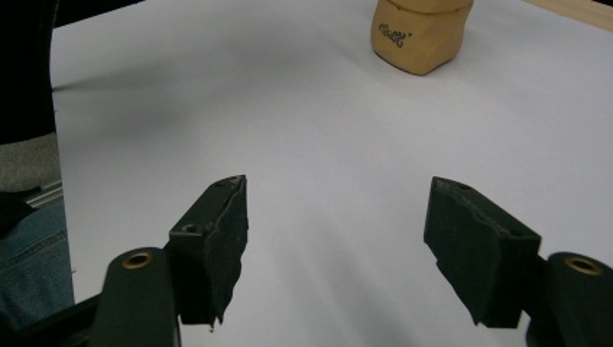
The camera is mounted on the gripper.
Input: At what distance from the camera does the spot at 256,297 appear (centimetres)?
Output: 18.4 centimetres
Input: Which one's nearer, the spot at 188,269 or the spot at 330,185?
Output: the spot at 188,269
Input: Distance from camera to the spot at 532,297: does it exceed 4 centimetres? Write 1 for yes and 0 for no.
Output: 1
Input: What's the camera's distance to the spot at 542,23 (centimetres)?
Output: 32.1 centimetres
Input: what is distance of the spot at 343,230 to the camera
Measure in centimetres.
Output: 20.4 centimetres
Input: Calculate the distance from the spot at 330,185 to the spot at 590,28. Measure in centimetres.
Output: 31.2 centimetres
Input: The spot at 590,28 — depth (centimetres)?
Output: 30.7 centimetres
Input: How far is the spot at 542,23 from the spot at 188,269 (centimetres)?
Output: 40.8 centimetres
